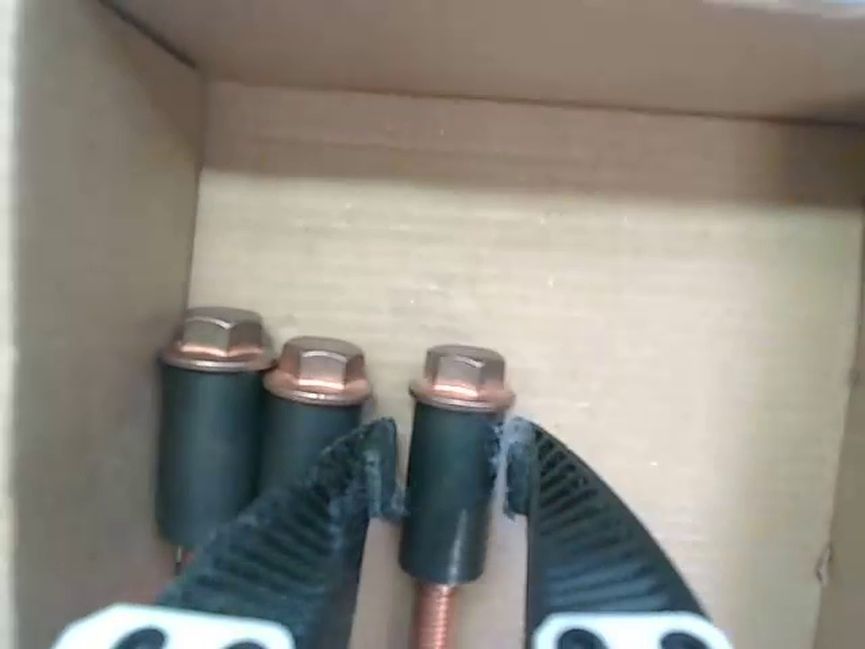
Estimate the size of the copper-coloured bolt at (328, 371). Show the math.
Physical span ≈ 1.7 cm
Edge pixels: (277, 367), (366, 374)
Apparent span = √((366 - 277)² + (374 - 367)²) = 89 px
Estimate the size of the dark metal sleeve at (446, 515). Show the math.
Physical span ≈ 3.4 cm
Edge pixels: (440, 582), (457, 413)
Apparent span = √((457 - 440)² + (582 - 413)²) = 170 px
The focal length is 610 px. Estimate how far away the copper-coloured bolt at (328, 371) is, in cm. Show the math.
Depth = focal length × physical span / apparent span = 610 × 1.7 / 89 = 11.7 cm
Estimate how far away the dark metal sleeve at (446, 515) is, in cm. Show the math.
Depth = focal length × physical span / apparent span = 610 × 3.4 / 170 = 12.2 cm
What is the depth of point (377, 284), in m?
0.130
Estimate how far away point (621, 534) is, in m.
0.092
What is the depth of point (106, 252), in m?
0.094
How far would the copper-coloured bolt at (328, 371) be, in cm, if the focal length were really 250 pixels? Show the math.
Depth = focal length × physical span / apparent span = 250 × 1.7 / 89 = 4.8 cm
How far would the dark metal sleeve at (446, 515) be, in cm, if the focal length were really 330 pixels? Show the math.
Depth = focal length × physical span / apparent span = 330 × 3.4 / 170 = 6.6 cm
